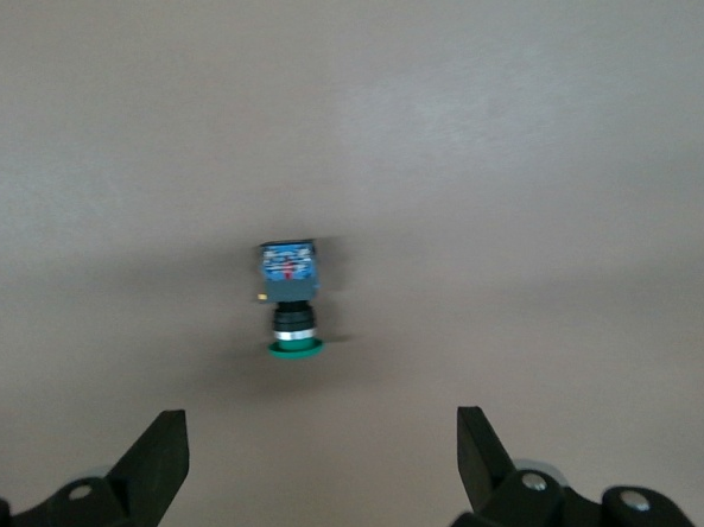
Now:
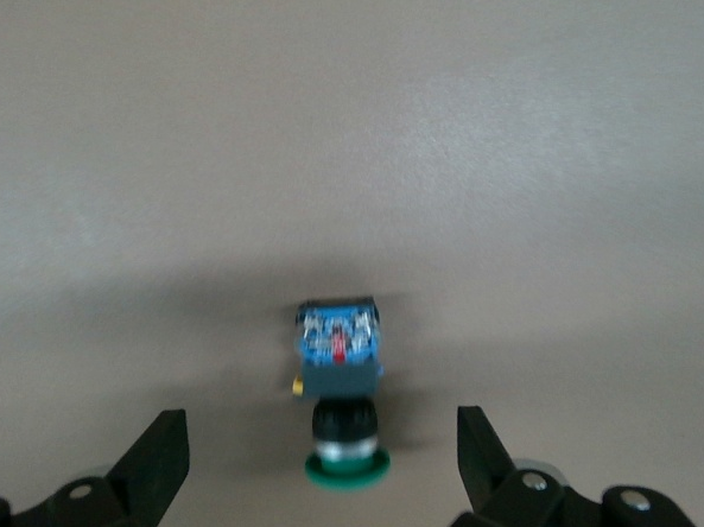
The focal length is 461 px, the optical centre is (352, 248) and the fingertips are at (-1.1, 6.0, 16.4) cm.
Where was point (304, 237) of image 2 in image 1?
[266, 200]
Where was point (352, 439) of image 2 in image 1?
[298, 329]
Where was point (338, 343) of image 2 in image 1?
[287, 267]
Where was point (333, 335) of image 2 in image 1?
[284, 262]
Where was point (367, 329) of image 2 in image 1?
[307, 257]
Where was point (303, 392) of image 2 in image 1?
[264, 298]
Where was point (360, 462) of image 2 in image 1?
[304, 343]
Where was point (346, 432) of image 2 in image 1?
[294, 324]
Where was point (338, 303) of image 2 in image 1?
[289, 242]
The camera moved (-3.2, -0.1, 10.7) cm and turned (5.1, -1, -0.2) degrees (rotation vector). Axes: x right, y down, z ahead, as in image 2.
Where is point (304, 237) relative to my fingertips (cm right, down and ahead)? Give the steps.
Match in image 1: (266, 200)
Lens distortion: small
Corrected for the turn = (266, 200) rotated by (-5.1, 1, 0.2) degrees = (275, 241)
Shift in x = 275 - 304 = -29 px
Pixels from centre = 275 - 352 = -77 px
Depth = (focal length * move right - pixels from centre * move ahead) / shift = (461 * (-3.2) - (-77) * 10.7) / (-29) = (-1475.2 - (-823.9)) / (-29) = -651.3 / (-29) = 22.5 cm
Right of the camera = (x - centre x) * depth / focal length = (304 - 352) * 22.5 / 461 = -2.3 cm
Down from the camera = (y - centre y) * depth / focal length = (237 - 248) * 22.5 / 461 = -0.5 cm
Offset = (right, down, depth) - fingertips = (-2.3, -0.5, 22.5) - (-1.1, 6.0, 16.4) = (-1.2, -6.5, 6.1) cm
Would closing now pinch that exact spot? no
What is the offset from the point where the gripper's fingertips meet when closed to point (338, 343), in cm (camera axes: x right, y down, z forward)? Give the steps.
Match in image 1: (287, 267)
Lens distortion: small
Corrected for the turn = (287, 267) rotated by (-5.1, 1, 0.2) degrees = (295, 308)
Shift in x = 295 - 338 = -43 px
Pixels from centre = 295 - 352 = -57 px
Depth = (focal length * move right - pixels from centre * move ahead) / shift = (461 * (-3.2) - (-57) * 10.7) / (-43) = (-1475.2 - (-609.9)) / (-43) = -865.3 / (-43) = 20.1 cm
Right of the camera = (x - centre x) * depth / focal length = (338 - 352) * 20.1 / 461 = -0.6 cm
Down from the camera = (y - centre y) * depth / focal length = (343 - 248) * 20.1 / 461 = 4.1 cm
Offset = (right, down, depth) - fingertips = (-0.6, 4.1, 20.1) - (-1.1, 6.0, 16.4) = (0.5, -1.9, 3.7) cm
Would closing now pinch that exact spot? no
